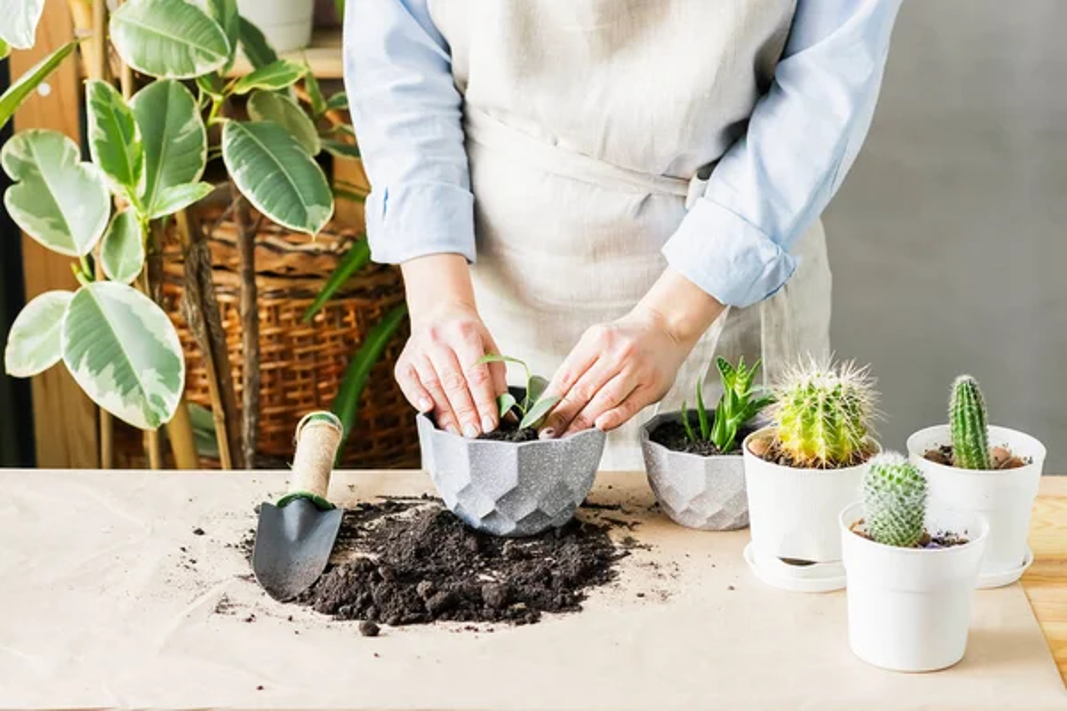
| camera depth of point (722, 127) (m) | 1.77 |
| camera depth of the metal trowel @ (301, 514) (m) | 1.61 |
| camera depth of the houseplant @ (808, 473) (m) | 1.49 |
